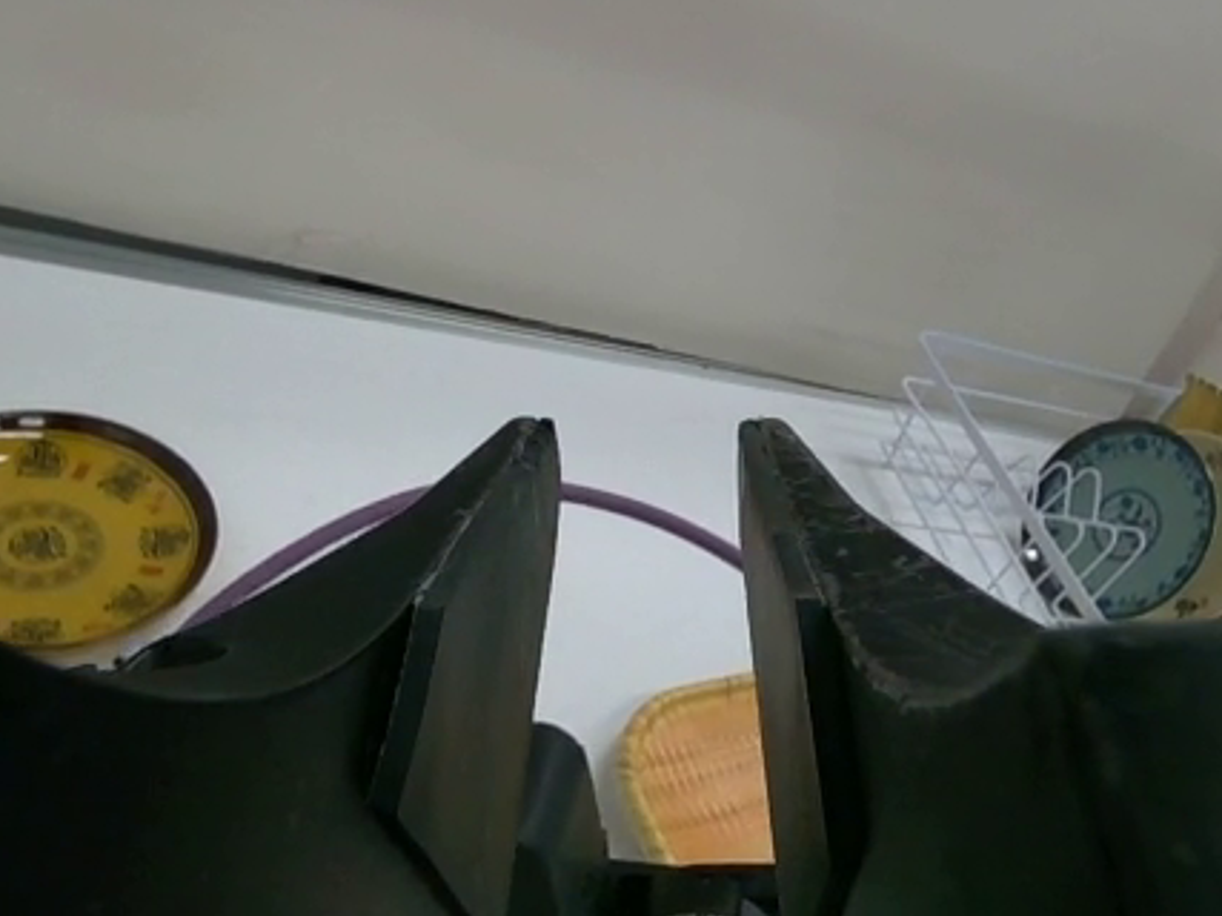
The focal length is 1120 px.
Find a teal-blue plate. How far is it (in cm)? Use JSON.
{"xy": [1151, 485], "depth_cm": 78.9}
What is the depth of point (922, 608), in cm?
8.2
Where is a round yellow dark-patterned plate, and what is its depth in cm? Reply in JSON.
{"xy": [32, 528], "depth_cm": 52.0}
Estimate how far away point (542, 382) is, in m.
0.786
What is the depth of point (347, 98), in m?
0.724
